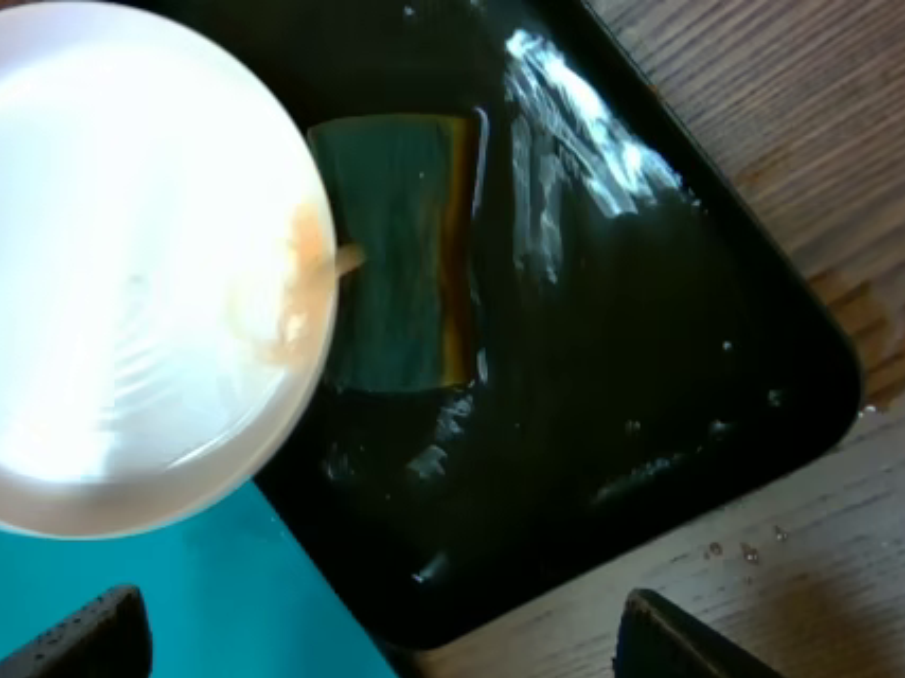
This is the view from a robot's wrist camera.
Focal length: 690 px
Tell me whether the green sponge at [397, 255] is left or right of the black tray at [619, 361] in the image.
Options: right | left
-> left
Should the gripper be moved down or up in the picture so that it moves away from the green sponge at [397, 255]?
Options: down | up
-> down
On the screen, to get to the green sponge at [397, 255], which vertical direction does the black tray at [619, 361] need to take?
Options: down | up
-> up
